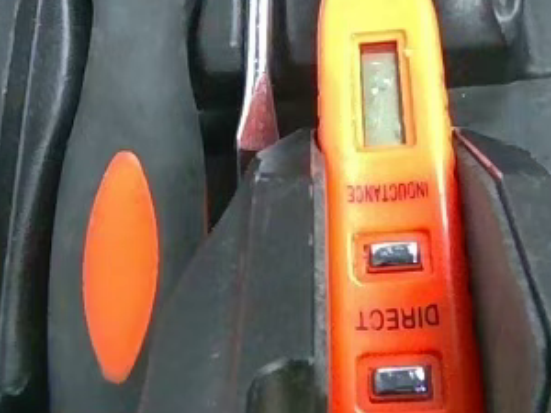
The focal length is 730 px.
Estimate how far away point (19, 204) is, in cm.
11.1
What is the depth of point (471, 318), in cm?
7.9
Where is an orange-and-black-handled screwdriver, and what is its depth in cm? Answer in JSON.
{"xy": [404, 355], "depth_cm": 7.7}
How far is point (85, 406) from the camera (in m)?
0.099
